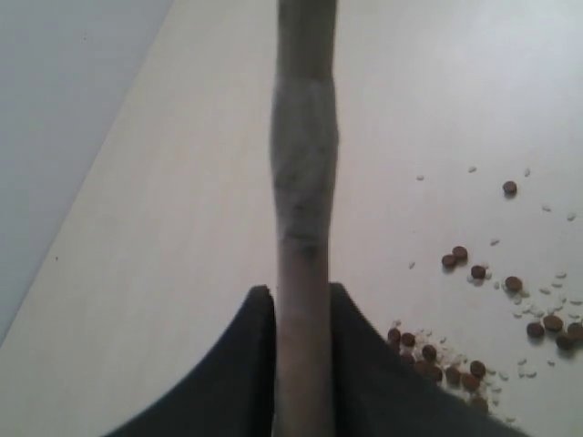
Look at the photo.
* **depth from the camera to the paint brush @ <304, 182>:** 8.4 centimeters.
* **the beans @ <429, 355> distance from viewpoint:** 24.1 centimeters.
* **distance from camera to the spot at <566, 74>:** 29.2 centimeters.
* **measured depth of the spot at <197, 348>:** 32.3 centimeters.
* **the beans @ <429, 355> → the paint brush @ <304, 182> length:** 19.3 centimeters.
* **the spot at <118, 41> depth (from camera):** 59.2 centimeters.
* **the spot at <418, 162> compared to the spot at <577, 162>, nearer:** The spot at <577, 162>.
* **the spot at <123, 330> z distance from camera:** 36.9 centimeters.
